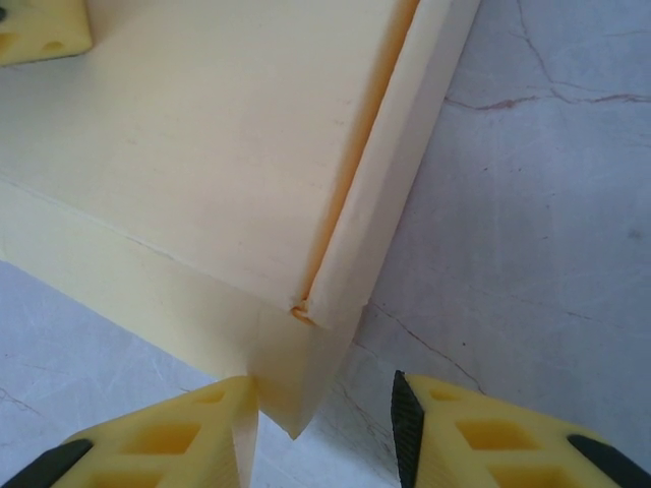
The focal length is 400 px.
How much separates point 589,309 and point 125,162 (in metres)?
0.107

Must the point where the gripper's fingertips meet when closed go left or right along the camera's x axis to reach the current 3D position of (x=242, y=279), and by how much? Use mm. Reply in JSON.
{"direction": "left", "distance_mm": 17}

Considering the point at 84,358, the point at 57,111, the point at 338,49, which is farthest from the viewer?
the point at 84,358

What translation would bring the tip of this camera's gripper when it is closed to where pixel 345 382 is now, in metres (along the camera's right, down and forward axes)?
(0.005, 0.002, 0.015)

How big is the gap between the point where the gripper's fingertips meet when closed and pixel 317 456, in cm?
3.0

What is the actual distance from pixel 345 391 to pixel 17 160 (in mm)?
102

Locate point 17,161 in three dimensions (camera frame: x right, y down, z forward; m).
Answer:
(-0.075, -0.021, 0.098)

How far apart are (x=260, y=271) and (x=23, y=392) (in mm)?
138

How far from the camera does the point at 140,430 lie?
67 mm

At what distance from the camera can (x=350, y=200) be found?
0.241 ft

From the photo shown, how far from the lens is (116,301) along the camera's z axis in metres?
0.105

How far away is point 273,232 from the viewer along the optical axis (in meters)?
0.076

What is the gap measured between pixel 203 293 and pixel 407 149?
5.2cm

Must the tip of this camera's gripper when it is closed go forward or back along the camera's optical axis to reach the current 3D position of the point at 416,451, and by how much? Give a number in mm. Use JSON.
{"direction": "back", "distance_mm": 20}

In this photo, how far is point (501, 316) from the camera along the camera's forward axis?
9.4 centimetres

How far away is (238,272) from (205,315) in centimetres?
1.7

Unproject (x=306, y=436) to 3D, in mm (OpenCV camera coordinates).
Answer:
(-4, 54, 112)

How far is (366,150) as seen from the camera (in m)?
0.072

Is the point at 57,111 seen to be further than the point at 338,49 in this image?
Yes

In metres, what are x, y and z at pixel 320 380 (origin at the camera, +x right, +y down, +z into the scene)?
(0.000, 0.031, 0.092)

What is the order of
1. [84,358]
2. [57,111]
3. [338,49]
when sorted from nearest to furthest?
[338,49] < [57,111] < [84,358]

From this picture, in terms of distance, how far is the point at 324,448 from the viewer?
110 millimetres

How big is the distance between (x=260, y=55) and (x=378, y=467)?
0.103 metres

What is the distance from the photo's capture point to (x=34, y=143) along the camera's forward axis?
0.096 meters

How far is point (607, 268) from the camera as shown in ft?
0.284

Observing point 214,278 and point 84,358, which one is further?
point 84,358

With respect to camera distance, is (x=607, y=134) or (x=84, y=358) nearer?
(x=607, y=134)
